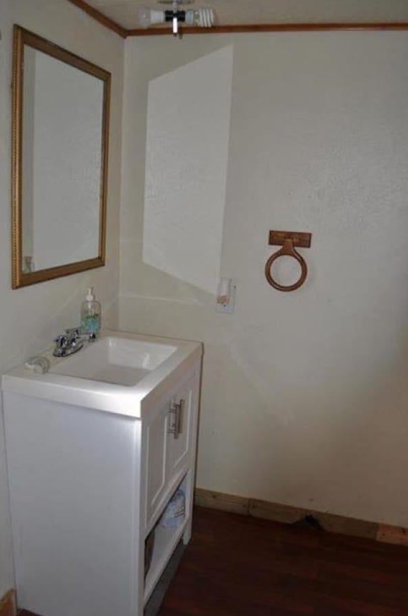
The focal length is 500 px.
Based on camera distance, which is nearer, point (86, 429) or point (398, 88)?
point (86, 429)

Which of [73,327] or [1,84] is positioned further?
[73,327]

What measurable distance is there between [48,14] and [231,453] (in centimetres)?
189

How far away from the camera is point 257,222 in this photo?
214cm

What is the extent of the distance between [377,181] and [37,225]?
51.1 inches

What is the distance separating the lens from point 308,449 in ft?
7.45

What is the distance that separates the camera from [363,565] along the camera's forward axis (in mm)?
2109

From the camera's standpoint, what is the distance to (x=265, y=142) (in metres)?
2.08

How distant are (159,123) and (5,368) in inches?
47.9

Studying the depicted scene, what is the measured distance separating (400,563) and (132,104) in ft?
7.45

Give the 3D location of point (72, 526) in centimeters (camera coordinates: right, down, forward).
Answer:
(-43, 71, 162)

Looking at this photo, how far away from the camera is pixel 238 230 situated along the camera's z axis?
2.16m

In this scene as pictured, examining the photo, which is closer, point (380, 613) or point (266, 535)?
point (380, 613)

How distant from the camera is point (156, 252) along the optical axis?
2.27 metres

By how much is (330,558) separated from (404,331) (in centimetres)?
101

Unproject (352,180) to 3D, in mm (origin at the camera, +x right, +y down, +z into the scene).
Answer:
(589, -508, 2017)

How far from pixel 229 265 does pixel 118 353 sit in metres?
0.61

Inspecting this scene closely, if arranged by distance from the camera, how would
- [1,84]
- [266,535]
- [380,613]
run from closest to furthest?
[1,84]
[380,613]
[266,535]

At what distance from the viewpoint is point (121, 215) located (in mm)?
2283

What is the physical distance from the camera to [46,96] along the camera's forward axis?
1.65 meters

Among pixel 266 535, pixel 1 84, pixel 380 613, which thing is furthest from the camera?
pixel 266 535

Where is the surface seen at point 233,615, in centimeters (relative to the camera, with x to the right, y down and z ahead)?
(11, 111, 181)

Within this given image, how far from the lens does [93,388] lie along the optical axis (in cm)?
150
